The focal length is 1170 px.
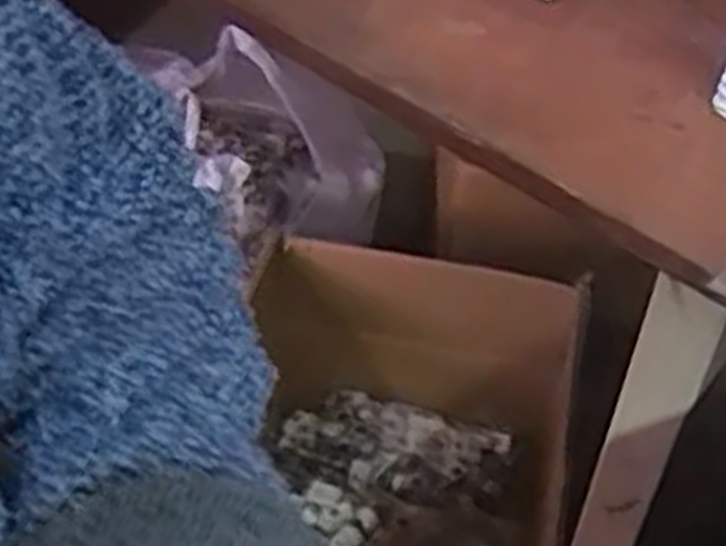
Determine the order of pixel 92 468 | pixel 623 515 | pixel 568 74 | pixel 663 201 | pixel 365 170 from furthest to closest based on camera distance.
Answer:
pixel 365 170 > pixel 623 515 > pixel 568 74 > pixel 663 201 > pixel 92 468

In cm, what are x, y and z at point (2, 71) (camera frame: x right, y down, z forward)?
(-8.9, -5.0, 29.8)

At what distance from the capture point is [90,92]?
0.341 metres

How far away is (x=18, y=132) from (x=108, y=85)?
0.060 metres

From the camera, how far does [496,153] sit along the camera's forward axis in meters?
0.500

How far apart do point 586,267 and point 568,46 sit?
0.525m

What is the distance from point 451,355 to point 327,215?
198mm

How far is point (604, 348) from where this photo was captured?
3.614 ft

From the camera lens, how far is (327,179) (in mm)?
1145

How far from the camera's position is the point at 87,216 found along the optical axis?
340 mm

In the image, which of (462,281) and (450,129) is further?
(462,281)

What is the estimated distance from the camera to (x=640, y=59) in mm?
533

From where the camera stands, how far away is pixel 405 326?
3.617 ft

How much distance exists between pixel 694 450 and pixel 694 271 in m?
0.656

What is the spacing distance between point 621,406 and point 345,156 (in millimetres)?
550

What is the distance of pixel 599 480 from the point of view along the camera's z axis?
2.261ft

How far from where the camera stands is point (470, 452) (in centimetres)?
112.5

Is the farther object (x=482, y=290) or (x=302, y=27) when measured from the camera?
(x=482, y=290)

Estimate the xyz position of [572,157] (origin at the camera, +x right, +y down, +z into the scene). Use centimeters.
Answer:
(8.7, -4.8, 47.9)

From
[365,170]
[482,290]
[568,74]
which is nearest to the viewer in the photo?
[568,74]

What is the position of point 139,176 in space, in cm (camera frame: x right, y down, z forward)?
(-6.7, -2.9, 36.1)

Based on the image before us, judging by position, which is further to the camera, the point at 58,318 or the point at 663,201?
the point at 663,201

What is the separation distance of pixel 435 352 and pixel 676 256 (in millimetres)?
650
